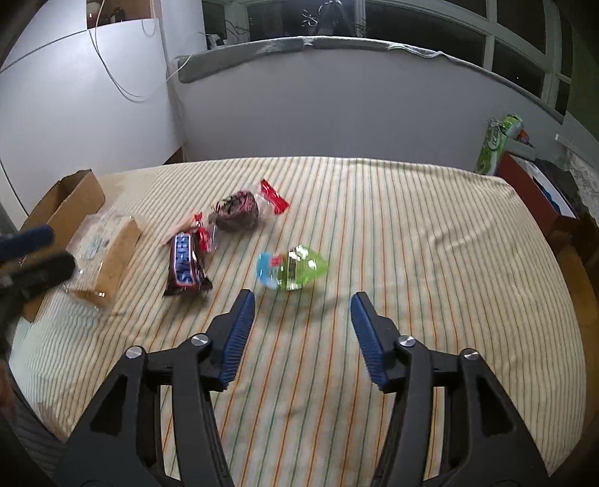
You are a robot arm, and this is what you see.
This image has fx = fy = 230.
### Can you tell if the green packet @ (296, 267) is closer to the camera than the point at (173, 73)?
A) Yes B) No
A) Yes

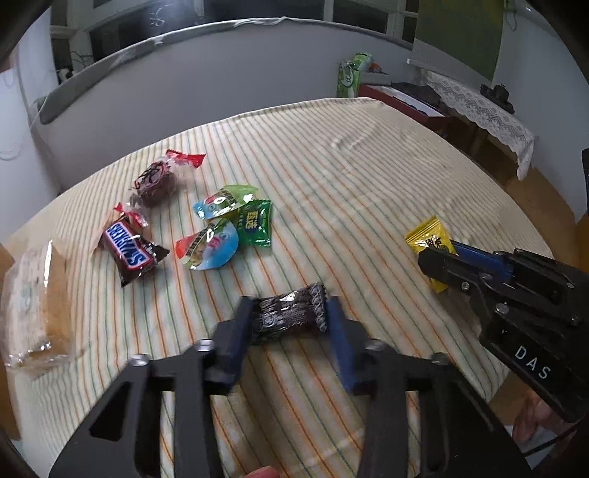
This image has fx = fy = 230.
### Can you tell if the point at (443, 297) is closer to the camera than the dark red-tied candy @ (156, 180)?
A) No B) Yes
B) Yes

